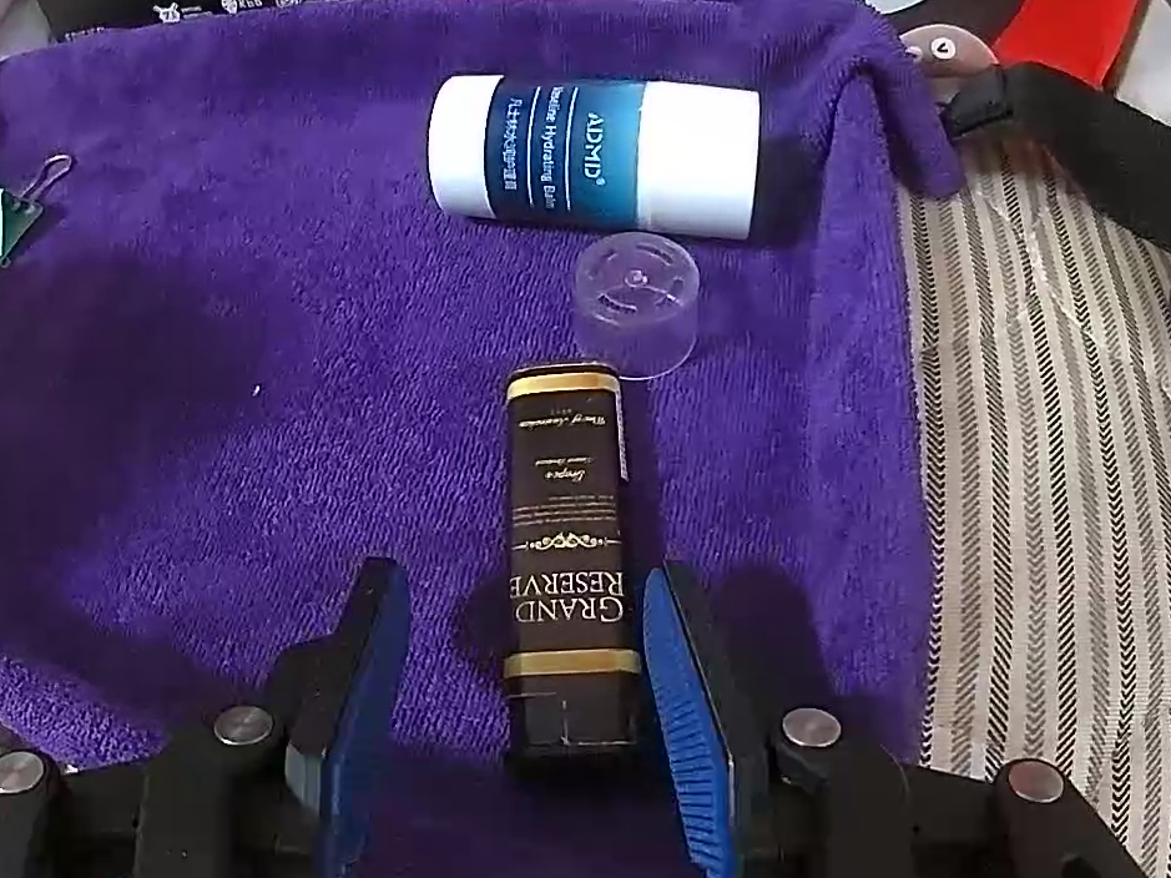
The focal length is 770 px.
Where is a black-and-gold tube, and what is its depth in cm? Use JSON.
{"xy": [569, 574], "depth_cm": 12.8}
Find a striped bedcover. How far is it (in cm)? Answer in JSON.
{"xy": [1074, 511], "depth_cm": 13.4}
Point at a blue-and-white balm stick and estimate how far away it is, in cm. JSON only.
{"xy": [594, 156], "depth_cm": 16.1}
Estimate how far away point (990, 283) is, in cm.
17.0
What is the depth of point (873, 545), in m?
0.104
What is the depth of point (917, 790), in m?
0.069
